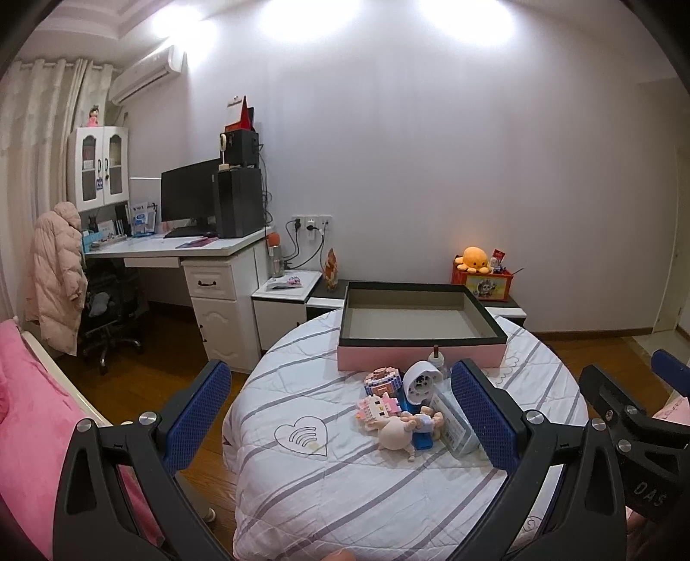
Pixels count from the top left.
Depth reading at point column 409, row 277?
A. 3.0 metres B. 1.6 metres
B
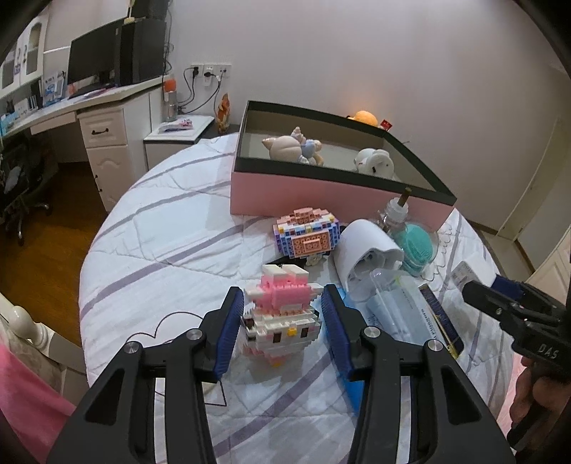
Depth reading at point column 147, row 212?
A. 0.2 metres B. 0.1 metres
A
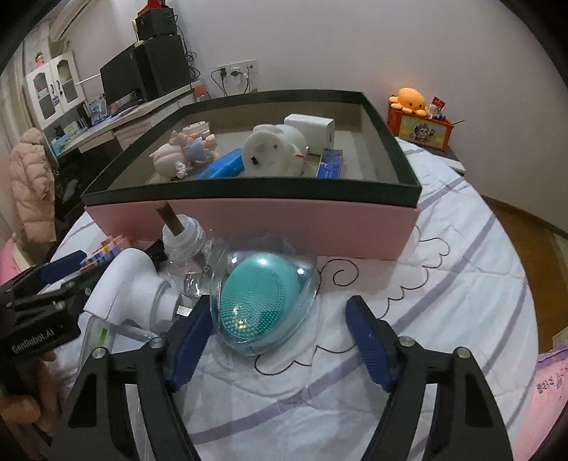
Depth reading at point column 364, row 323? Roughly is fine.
0.1 metres
